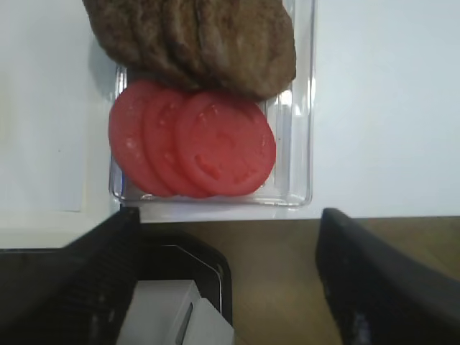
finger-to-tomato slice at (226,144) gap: 13.2 centimeters
